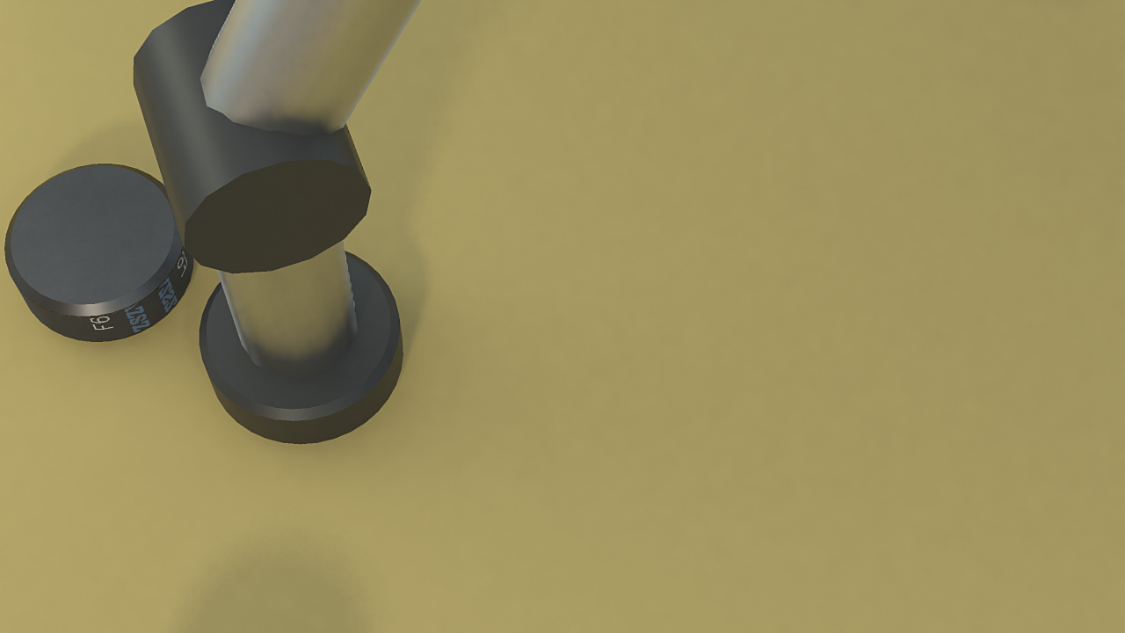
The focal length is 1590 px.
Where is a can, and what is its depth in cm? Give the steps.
Location: (97, 252)
Opposite edges: (63, 171), (130, 336)
Size in the image = sqrt((130 - 63)^2 + (336 - 171)^2) = 178 px
Physical size: about 8.8 cm
Distance = focal length * physical size / size in the image = 1590 * 8.8 / 178 = 78.6 cm
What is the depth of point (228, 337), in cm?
73.6
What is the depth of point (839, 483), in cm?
74.9
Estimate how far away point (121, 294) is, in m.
0.745
